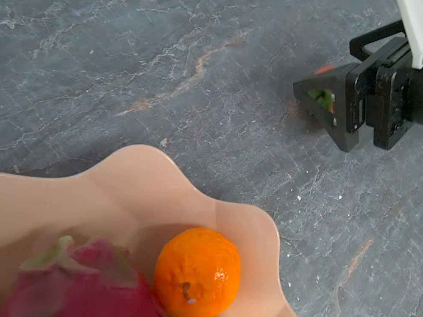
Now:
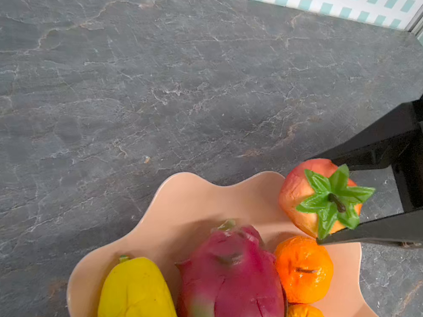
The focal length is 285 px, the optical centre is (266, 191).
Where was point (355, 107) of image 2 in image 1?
[294, 19]
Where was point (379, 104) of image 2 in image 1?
[326, 11]
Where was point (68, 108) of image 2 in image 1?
out of view
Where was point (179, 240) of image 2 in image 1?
[7, 268]
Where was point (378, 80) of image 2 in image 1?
out of view
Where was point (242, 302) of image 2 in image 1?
out of view
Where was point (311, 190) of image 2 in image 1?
moved
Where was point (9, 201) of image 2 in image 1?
out of view
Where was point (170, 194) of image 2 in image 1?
out of view
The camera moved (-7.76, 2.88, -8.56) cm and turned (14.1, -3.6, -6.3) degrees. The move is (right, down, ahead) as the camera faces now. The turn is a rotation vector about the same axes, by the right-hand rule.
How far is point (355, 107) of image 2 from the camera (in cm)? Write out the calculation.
Same point in image 1: (294, 19)
Lens distortion: small, but non-square pixels can throw off triangulation
Depth ≈ 51.0 cm
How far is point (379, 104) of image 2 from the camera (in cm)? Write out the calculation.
Same point in image 1: (326, 11)
Lens distortion: small, but non-square pixels can throw off triangulation
Depth ≈ 54.1 cm
